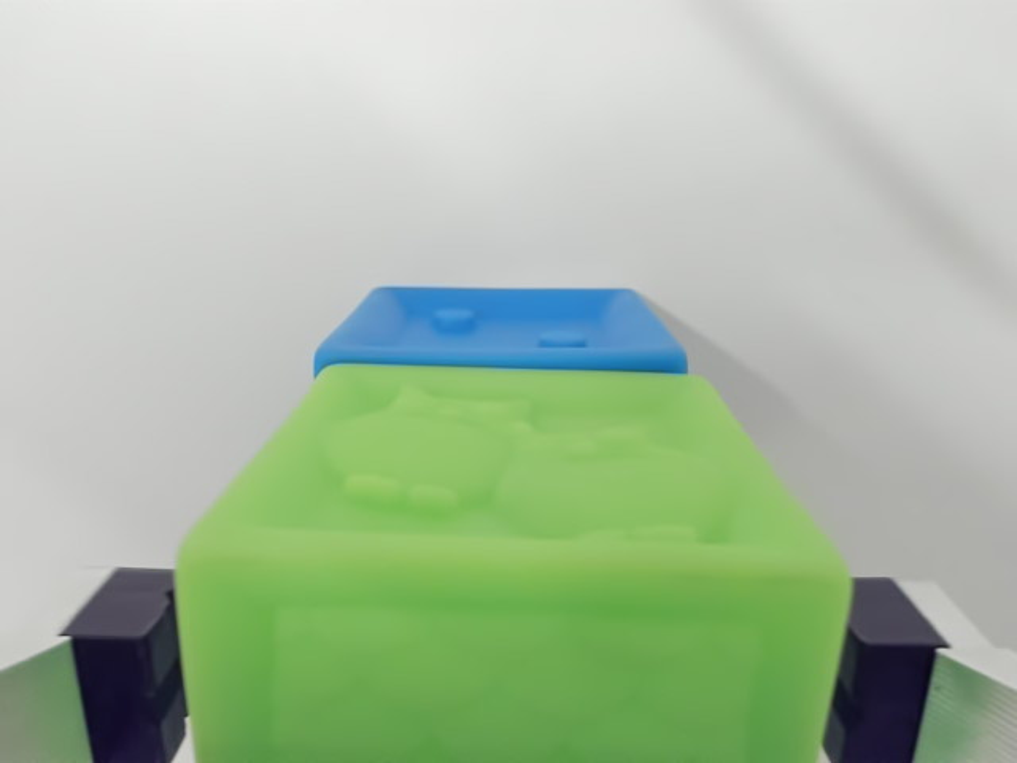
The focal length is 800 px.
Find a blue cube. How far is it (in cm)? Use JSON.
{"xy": [415, 333], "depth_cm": 12.9}
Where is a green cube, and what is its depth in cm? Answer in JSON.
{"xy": [467, 565], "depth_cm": 6.6}
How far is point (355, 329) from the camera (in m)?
0.121
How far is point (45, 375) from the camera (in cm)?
16.6
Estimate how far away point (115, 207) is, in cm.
15.6
